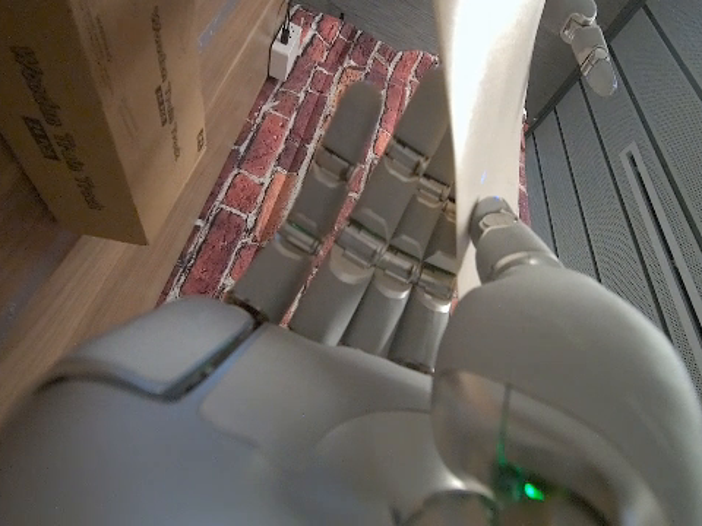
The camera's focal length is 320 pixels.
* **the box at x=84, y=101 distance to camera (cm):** 21.6
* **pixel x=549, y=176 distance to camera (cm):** 174.7
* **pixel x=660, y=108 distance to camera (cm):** 121.7
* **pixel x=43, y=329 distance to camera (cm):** 32.6
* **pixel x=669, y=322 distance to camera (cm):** 100.4
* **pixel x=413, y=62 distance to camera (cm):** 111.3
